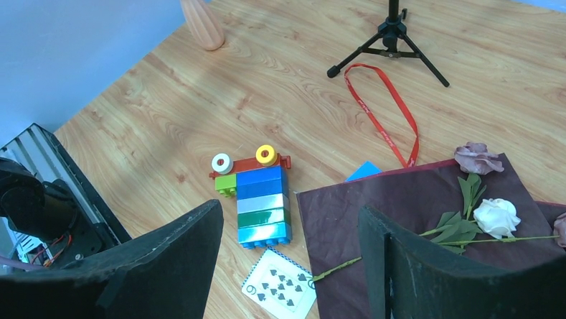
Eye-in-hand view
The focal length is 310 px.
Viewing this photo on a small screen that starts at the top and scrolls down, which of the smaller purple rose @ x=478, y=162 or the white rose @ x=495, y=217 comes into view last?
the white rose
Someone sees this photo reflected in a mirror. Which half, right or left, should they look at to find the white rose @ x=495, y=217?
left
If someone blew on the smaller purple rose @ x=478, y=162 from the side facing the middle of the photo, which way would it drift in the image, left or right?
right
